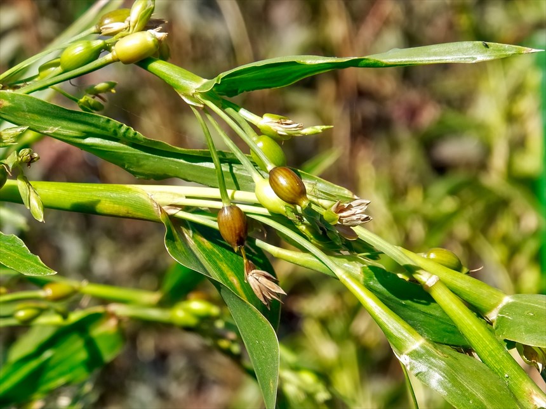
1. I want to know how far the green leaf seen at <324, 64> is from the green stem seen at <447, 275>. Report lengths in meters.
Roughly 0.054 meters in a straight line.
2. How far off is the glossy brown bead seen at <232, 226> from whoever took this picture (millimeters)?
Around 184 millimeters.
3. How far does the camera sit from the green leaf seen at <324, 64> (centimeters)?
I'd estimate 18.7 centimeters.
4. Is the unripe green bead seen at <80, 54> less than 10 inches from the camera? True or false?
True
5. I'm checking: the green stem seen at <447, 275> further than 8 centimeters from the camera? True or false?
True
